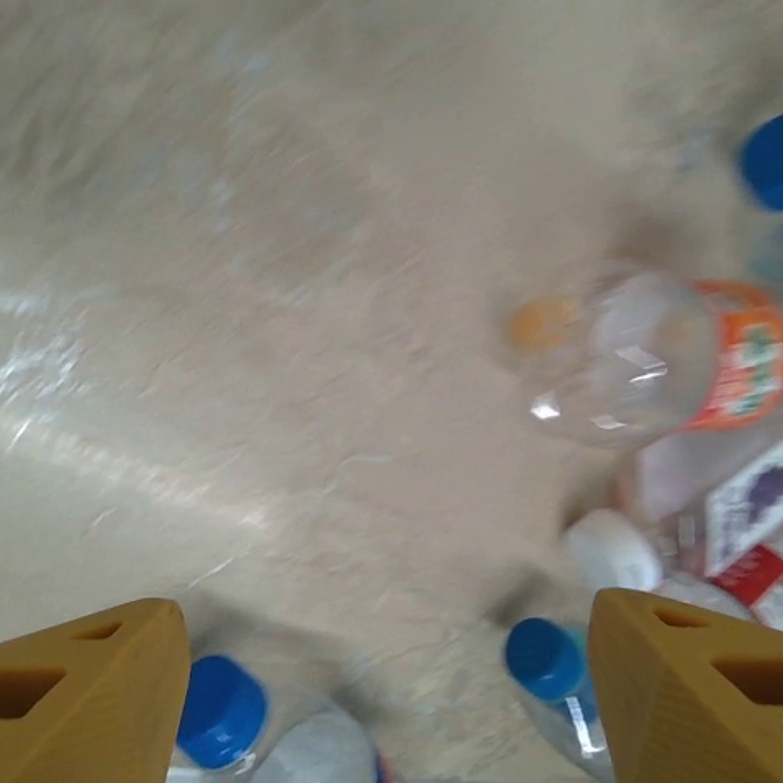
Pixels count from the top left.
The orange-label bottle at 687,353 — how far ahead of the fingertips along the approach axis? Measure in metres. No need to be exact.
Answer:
0.13 m
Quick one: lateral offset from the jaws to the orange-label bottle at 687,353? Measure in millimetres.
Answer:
102 mm to the right
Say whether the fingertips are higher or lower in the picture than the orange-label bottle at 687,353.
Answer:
lower
